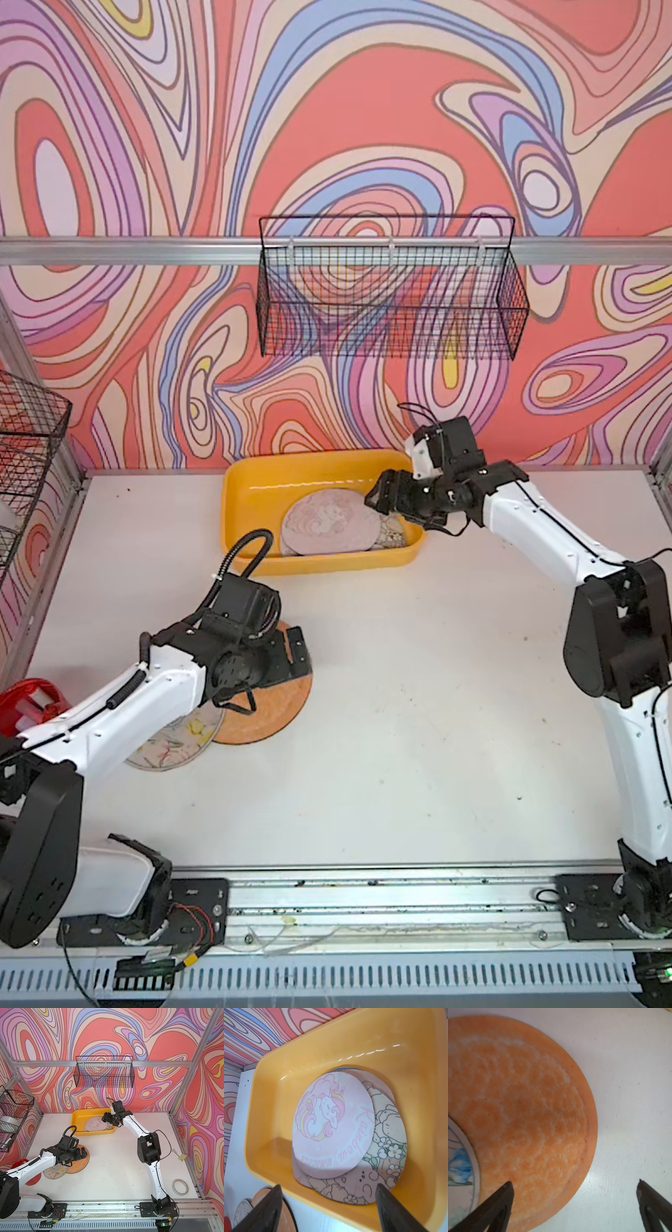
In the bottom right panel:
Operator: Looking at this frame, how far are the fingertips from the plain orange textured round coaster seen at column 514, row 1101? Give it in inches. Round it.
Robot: 4
